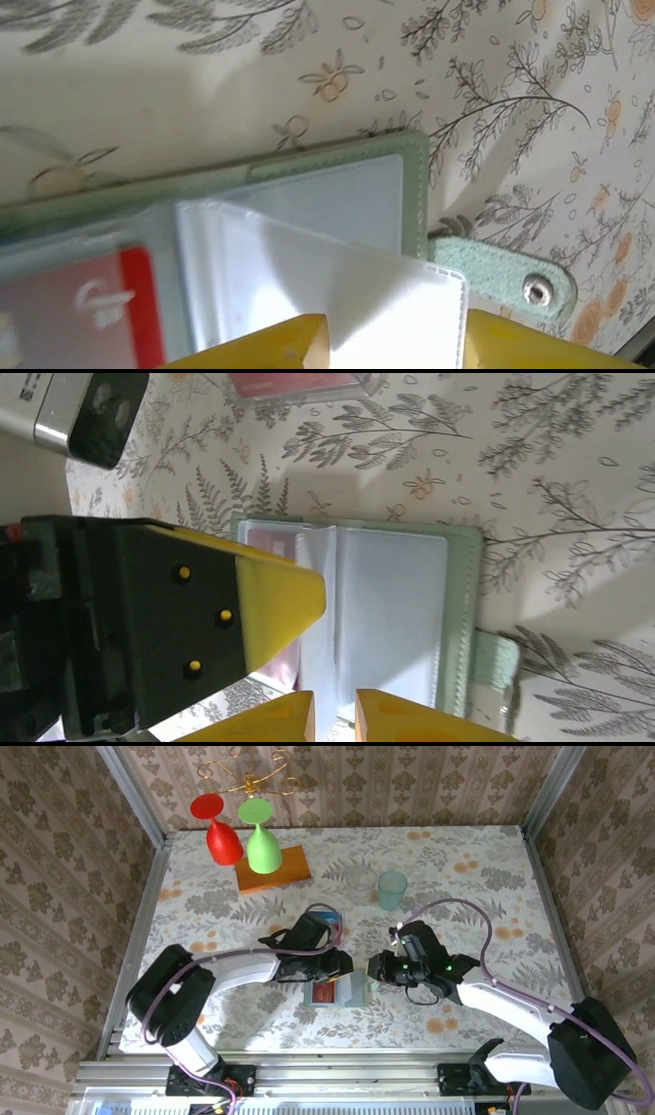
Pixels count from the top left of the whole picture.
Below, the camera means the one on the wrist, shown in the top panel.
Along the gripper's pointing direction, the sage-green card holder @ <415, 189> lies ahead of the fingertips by 5.6 centimetres.
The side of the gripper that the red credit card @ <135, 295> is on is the left.
